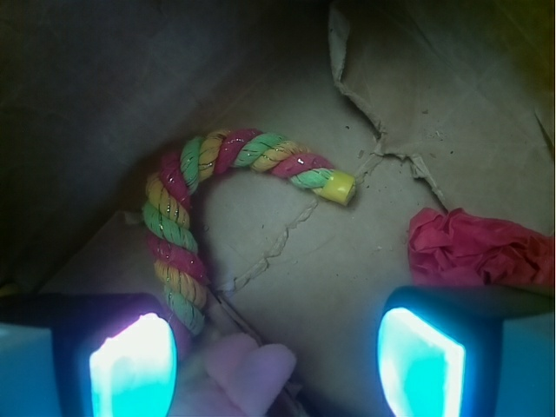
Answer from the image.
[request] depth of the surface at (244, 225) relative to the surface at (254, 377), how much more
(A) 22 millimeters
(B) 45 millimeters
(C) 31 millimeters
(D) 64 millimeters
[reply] B
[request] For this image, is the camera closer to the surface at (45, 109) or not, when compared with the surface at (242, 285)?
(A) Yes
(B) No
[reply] A
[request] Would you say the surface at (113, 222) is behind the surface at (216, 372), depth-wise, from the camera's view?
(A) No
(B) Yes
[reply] B
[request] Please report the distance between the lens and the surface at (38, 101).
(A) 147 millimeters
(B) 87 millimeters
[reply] B
